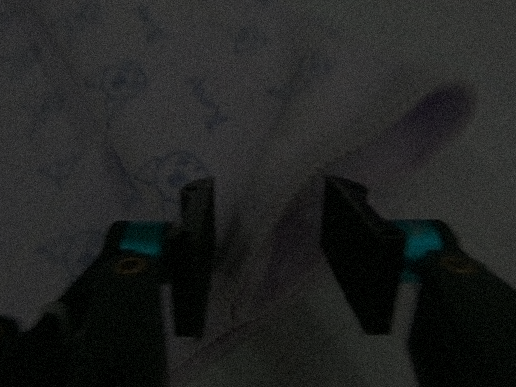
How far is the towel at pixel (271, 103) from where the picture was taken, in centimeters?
15.2
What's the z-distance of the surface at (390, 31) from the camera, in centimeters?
16.9
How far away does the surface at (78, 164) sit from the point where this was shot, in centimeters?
16.2
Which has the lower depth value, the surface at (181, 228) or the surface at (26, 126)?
surface at (181, 228)
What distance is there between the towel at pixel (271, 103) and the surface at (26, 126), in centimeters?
13.5
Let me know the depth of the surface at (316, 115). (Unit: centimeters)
12.7
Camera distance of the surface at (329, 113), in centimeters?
12.7
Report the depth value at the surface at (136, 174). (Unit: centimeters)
13.8
